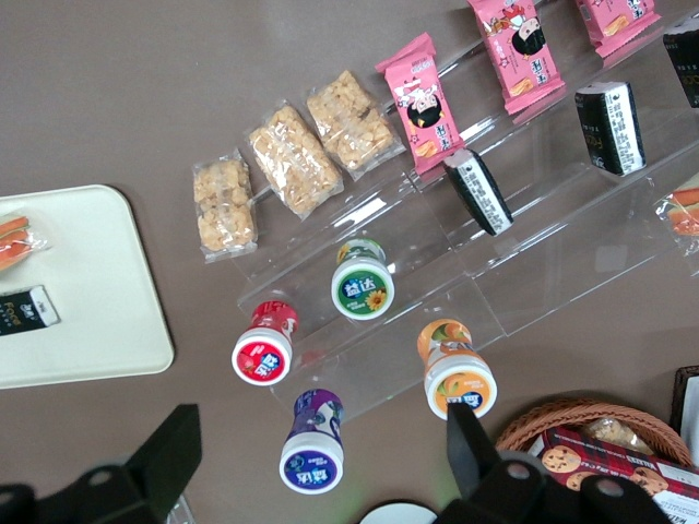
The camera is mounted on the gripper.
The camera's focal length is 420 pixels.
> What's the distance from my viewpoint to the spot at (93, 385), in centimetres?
61.0 centimeters
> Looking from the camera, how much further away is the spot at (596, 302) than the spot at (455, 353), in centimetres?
21.1 centimeters
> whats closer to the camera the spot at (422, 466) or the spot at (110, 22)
The spot at (110, 22)
